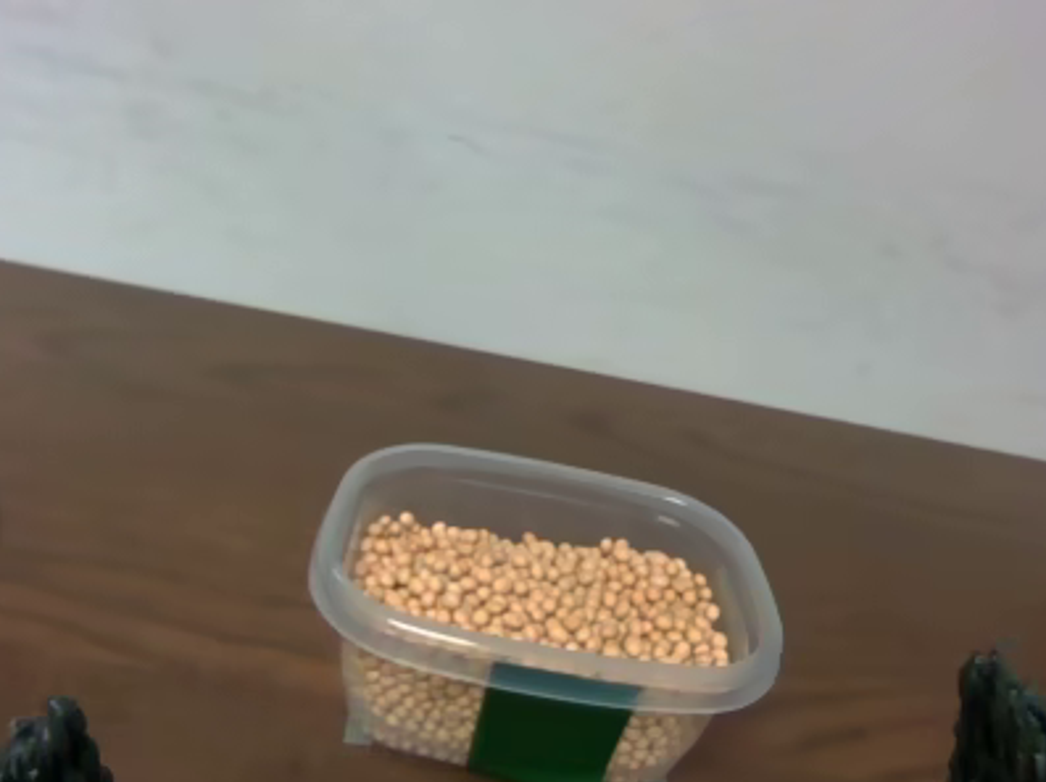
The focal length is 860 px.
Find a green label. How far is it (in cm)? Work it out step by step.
Pixel: (549, 738)
Endpoints: (481, 715), (611, 747)
Apparent size = √((611 - 481)² + (747 - 715)²) = 134 px
Real size ≈ 4.3 cm
Distance = focal length · real size / apparent size = 860 · 4.3 / 134 = 27.6 cm
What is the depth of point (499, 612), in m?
0.29
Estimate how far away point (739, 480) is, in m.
0.53
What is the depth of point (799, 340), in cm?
62.4
